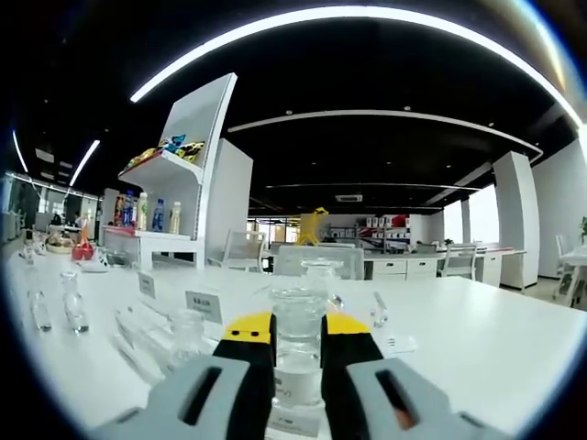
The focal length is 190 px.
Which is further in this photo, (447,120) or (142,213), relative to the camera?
(447,120)

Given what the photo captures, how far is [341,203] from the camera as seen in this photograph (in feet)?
17.884

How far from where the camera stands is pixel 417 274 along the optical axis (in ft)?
6.103

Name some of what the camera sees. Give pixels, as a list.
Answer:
- clear reagent rack (174, 335)
- clear reagent bottle (299, 353)

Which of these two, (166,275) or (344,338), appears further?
(166,275)

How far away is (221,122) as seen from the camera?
1044 millimetres

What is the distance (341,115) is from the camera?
259.3 cm

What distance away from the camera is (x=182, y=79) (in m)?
1.661

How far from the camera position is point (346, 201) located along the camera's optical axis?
208.24 inches

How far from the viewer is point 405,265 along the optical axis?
193.8 centimetres

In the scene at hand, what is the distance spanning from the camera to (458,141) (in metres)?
2.442

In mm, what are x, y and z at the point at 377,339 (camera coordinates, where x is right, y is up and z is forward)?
(133, -209, 272)

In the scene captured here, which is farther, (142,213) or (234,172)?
(234,172)

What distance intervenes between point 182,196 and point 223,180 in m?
2.140

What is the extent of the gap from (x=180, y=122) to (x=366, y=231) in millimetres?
5083

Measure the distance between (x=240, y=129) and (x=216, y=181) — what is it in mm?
992

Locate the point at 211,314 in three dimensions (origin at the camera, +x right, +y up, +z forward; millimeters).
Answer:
(-87, -92, 156)

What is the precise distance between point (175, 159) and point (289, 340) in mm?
952
